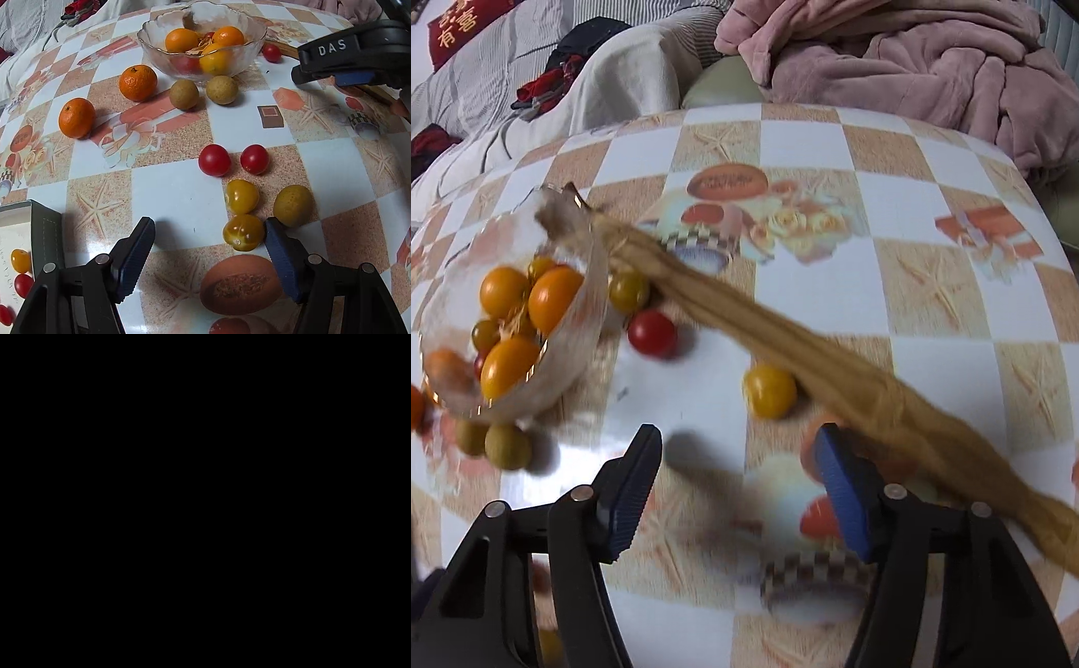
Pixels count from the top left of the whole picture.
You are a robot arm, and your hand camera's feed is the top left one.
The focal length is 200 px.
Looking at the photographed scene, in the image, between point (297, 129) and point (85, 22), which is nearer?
point (297, 129)

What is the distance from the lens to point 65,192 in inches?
5.49

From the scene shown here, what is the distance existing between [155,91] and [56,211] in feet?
0.482

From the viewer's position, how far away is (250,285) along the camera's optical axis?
0.106 meters

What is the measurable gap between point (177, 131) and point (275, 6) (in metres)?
0.357

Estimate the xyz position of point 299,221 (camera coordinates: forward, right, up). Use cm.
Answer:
(10.8, 5.8, -3.4)

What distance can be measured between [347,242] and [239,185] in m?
0.098

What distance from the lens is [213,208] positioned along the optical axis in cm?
13.0

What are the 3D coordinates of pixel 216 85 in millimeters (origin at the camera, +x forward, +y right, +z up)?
(151, 9, 68)

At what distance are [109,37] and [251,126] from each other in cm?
29.6

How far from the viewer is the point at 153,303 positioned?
10.3 cm

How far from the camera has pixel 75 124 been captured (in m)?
0.143

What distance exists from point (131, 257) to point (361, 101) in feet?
0.884

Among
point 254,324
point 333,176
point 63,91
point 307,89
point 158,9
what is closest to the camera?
point 254,324

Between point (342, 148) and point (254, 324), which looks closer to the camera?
point (254, 324)

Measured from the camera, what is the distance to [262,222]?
0.112 m

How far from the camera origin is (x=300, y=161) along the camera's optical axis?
0.141m

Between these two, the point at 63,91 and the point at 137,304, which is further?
the point at 63,91

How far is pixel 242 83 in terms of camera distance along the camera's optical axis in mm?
180

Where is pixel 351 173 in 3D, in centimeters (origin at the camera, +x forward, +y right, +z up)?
(13.4, 12.5, -0.5)

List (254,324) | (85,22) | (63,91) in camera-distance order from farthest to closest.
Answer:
(85,22)
(63,91)
(254,324)

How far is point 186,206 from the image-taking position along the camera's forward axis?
0.430 ft

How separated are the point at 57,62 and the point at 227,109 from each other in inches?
13.15
